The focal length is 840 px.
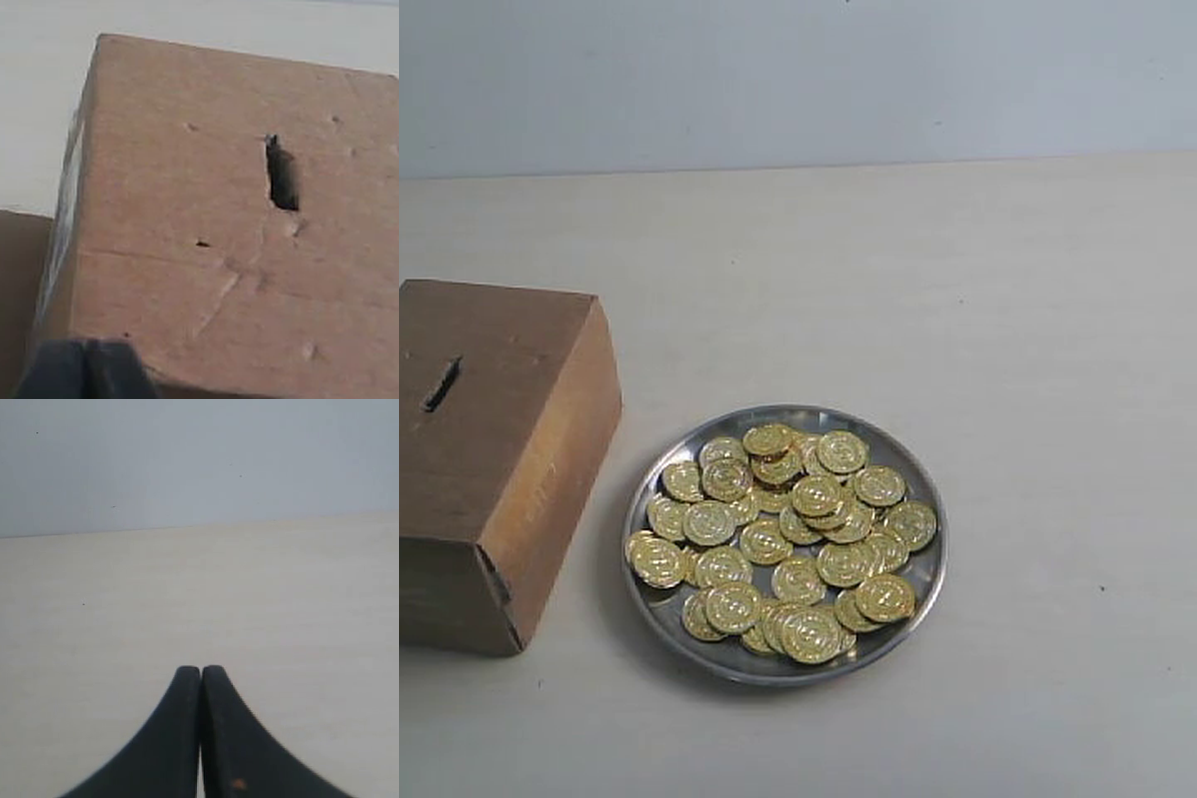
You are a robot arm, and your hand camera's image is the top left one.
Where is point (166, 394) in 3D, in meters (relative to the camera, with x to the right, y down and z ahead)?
(-0.008, 0.049, 0.212)

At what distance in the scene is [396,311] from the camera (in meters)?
0.252

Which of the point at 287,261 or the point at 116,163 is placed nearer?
the point at 287,261

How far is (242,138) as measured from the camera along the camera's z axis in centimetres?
31.2

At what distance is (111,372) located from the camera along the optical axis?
10.4 centimetres

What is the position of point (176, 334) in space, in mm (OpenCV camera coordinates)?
(-6, 36, 224)

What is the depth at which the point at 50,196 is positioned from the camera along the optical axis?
1.443 feet

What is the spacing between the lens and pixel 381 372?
0.753 ft

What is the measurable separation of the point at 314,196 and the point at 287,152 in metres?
0.026

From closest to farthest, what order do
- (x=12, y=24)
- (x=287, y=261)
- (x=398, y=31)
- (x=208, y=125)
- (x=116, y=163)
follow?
(x=287, y=261) < (x=116, y=163) < (x=208, y=125) < (x=12, y=24) < (x=398, y=31)

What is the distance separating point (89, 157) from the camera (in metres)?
0.285

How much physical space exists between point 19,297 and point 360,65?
14.53 inches

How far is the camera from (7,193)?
43.5 centimetres

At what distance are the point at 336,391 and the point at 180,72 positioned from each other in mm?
165

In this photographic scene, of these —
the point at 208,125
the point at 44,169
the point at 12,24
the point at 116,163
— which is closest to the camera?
the point at 116,163

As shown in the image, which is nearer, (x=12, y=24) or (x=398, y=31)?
(x=12, y=24)

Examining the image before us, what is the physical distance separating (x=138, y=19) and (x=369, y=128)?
0.344m

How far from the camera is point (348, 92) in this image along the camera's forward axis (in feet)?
1.173

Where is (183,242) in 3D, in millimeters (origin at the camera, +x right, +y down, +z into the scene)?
(-5, 13, 256)

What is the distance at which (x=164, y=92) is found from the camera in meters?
0.329

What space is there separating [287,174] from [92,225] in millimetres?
79

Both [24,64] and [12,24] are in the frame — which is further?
[12,24]

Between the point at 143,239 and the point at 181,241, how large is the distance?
1.2cm
